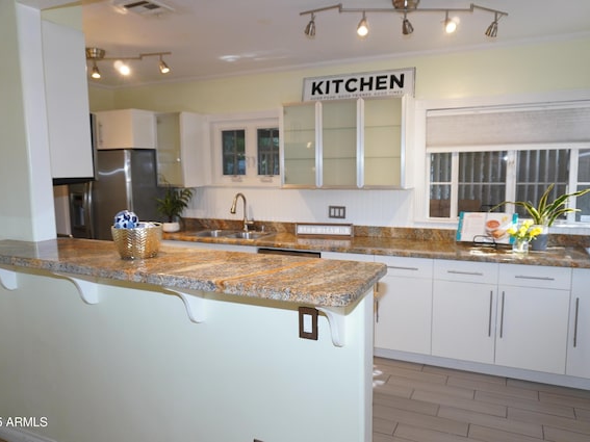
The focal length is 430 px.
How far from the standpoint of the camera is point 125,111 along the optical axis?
14.0 feet

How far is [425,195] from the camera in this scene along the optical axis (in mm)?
3753

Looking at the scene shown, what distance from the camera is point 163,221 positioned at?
4725 millimetres

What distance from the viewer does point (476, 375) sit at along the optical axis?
3182 mm

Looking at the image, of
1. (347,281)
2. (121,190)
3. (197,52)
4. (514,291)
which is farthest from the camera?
(121,190)

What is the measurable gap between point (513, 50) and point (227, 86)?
8.70 ft

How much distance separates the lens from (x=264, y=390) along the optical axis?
1.77 metres

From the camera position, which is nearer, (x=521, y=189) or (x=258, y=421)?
(x=258, y=421)

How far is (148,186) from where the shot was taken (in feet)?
14.8

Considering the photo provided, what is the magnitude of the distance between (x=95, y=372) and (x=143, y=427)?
370 millimetres

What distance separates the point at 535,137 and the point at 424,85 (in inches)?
38.5

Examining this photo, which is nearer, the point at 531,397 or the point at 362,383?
the point at 362,383

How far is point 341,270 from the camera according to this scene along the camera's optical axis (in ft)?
5.32

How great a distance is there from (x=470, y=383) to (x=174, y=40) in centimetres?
336

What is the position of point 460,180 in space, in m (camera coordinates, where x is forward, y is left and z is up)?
(3.65, -1.41, 0.35)

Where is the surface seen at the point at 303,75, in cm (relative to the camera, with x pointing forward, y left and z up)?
(408, -8, 138)

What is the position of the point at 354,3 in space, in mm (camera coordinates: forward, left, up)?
(2559, -353, 1293)

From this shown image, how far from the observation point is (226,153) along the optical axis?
15.0 feet

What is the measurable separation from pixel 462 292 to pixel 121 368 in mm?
2318

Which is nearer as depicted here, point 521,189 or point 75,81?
point 75,81

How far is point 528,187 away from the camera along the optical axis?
343 cm

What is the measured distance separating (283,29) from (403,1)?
92 cm

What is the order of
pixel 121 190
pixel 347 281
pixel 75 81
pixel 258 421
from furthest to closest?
1. pixel 121 190
2. pixel 75 81
3. pixel 258 421
4. pixel 347 281
